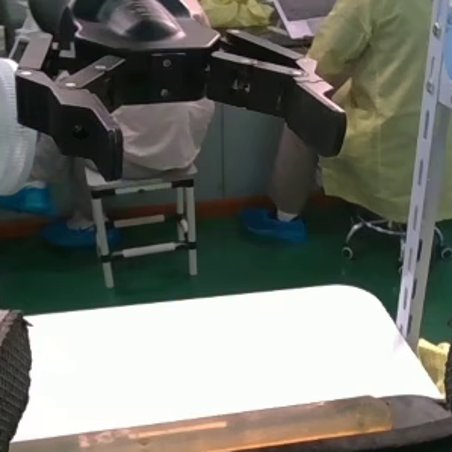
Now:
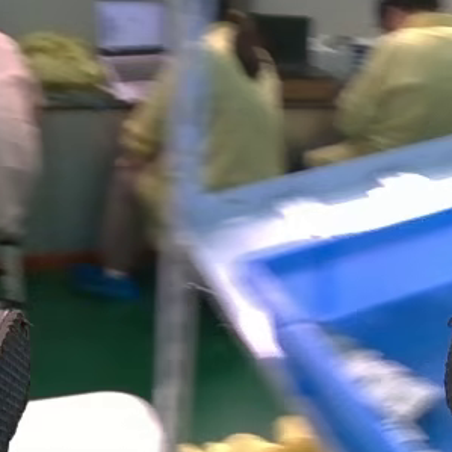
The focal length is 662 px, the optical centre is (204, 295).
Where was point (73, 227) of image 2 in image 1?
[243, 173]
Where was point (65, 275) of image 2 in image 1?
[235, 222]
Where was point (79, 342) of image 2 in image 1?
[253, 284]
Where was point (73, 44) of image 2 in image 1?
out of view
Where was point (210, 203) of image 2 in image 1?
out of view
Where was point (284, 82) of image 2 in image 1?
out of view
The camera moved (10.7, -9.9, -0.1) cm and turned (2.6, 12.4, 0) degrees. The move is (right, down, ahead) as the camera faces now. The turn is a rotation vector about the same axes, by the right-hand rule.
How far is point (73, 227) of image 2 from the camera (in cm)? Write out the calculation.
Match in image 1: (243, 173)
Lens distortion: small
With the camera's turn undone = (243, 173) rotated by (-2.6, -12.4, 0) degrees = (99, 203)
Parallax in x = 99 − 73 = 26 px
Pixels from centre = 99 − 204 = -105 px
Depth = (focal length × move right − pixels from centre × move ahead) / parallax = (662 × 10.7 − (-105) × (-0.1)) / 26 = (7083.4 − 10.5) / 26 = 7072.9 / 26 = 272.0 cm
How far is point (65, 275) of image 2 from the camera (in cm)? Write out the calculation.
Match in image 1: (235, 222)
Lens distortion: small
With the camera's turn undone = (235, 222) rotated by (-2.6, -12.4, 0) degrees = (91, 252)
Parallax in x = 91 − 65 = 26 px
Pixels from centre = 91 − 204 = -113 px
Depth = (focal length × move right − pixels from centre × move ahead) / parallax = (662 × 10.7 − (-113) × (-0.1)) / 26 = (7083.4 − 11.3) / 26 = 7072.1 / 26 = 272.0 cm
